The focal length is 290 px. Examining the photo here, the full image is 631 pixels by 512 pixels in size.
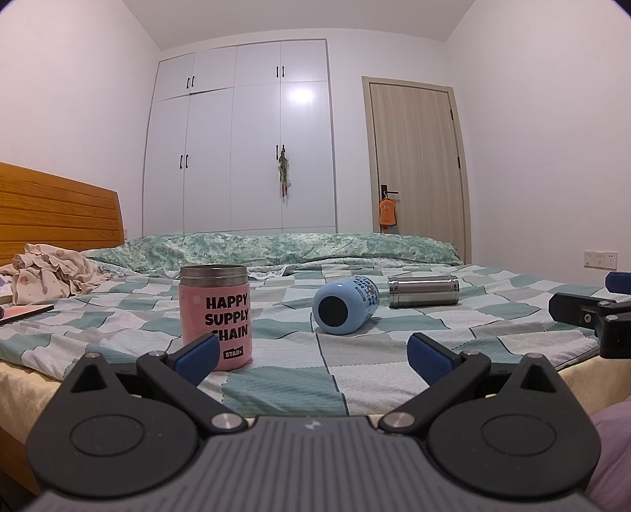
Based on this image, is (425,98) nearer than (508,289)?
No

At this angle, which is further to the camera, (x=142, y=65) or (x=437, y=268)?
(x=142, y=65)

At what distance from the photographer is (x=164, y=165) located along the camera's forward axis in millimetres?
2301

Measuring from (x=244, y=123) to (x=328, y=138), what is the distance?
0.736 m

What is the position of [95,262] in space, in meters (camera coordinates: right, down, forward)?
(-0.979, -0.001, 1.053)

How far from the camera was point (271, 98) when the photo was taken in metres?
2.288

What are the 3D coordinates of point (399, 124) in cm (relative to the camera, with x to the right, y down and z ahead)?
(74.0, -121.8, 232.8)

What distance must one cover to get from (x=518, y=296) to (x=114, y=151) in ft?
8.453

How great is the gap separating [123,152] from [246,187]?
1131 mm

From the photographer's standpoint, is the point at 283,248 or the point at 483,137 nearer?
the point at 283,248

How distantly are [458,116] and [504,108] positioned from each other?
69.6 cm

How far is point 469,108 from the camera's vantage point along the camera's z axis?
216.3 centimetres

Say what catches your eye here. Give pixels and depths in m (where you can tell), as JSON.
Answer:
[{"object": "flat notebook", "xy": [24, 313]}, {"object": "blue cup", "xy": [345, 305], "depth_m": 0.412}, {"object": "pink cup", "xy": [215, 315], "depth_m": 0.286}, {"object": "crumpled cloth", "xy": [51, 275]}, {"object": "wooden headboard", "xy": [59, 208]}, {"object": "steel cup", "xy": [423, 290], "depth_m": 0.575}]

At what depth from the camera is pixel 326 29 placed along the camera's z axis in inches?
88.96

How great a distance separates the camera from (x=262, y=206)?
233.8 cm

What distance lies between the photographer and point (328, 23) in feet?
7.145

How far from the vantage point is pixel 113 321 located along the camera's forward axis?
450 millimetres

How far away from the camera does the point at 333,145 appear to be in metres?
2.326
